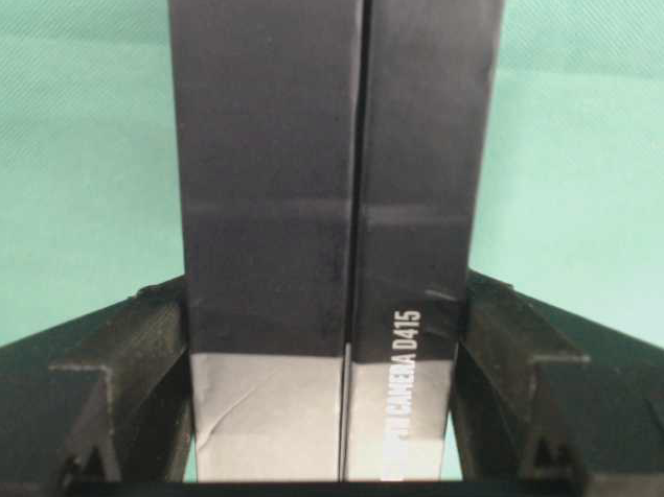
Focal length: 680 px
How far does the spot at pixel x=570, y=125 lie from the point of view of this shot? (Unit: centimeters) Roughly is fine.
around 24 cm
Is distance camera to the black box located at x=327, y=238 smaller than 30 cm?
yes
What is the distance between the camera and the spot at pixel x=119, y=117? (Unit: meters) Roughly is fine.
around 0.25 m
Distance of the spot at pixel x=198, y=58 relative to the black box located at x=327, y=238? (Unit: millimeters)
around 36 mm
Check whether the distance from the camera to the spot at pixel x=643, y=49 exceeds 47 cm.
no
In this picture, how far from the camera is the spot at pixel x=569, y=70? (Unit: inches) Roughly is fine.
around 9 in
